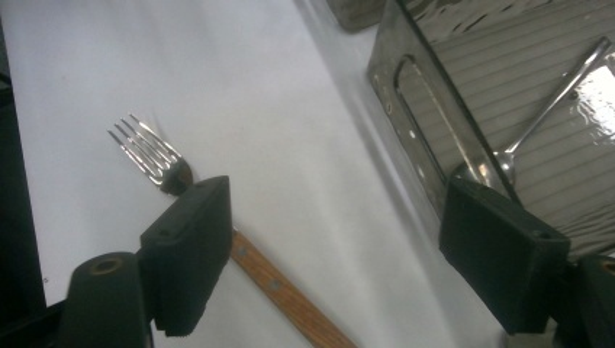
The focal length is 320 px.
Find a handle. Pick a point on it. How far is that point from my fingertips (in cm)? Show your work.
Where the fingertips would meet: pixel (332, 192), depth ~ 11.2 cm
Handle: pixel (308, 319), depth ~ 18.0 cm
Ahead = object depth - fingertip depth = 18.0 - 11.2 = 6.8 cm
Right of the fingertips ~ -0.8 cm
Down from the fingertips ~ 7.7 cm
Distance = sqrt(ahead**2 + right**2 + down**2) = sqrt(6.8**2 + (-0.8)**2 + 7.7**2) = 10.3 cm
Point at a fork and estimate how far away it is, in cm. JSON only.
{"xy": [158, 161], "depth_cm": 20.9}
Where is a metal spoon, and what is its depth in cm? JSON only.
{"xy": [505, 155], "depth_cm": 21.0}
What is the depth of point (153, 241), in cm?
6.5
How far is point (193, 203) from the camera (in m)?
0.080
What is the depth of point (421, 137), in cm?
18.1
